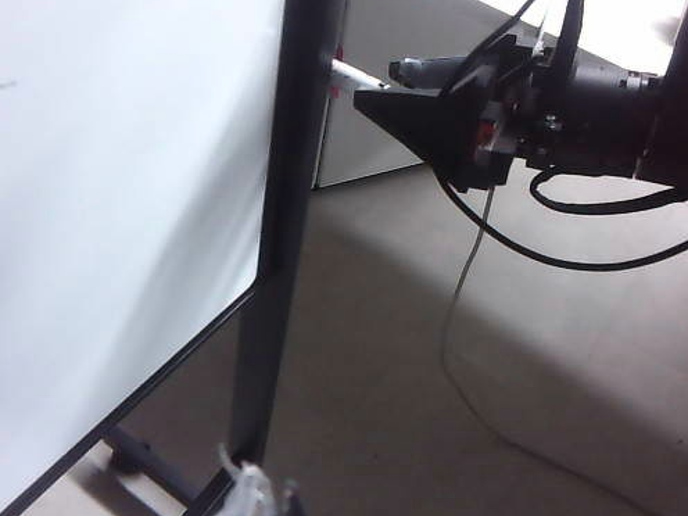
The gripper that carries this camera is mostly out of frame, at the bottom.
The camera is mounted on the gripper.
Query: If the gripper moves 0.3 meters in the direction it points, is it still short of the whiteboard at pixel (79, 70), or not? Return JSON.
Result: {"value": false}
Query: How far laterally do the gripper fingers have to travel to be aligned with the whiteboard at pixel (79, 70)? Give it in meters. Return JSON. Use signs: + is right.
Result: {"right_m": -0.091}
